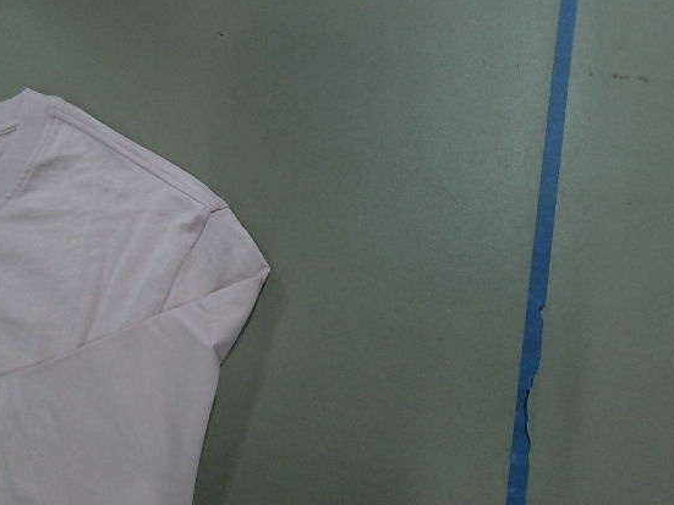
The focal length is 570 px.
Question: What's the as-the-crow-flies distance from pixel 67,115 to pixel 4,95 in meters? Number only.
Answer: 0.050

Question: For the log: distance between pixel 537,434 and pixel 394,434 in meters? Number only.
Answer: 0.075

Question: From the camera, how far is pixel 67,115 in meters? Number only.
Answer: 0.365

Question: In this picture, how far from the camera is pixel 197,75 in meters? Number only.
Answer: 0.365

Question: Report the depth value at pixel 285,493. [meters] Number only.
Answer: 0.299

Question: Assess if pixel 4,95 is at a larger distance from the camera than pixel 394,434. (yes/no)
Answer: yes

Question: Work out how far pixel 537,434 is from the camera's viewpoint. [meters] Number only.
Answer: 0.293

